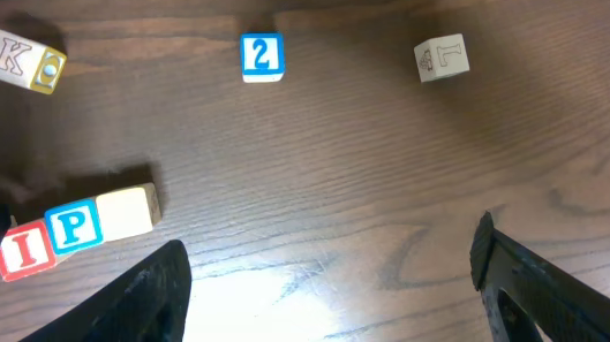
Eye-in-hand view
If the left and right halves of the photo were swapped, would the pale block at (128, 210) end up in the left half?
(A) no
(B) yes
A
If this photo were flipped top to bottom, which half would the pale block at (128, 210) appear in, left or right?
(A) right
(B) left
B
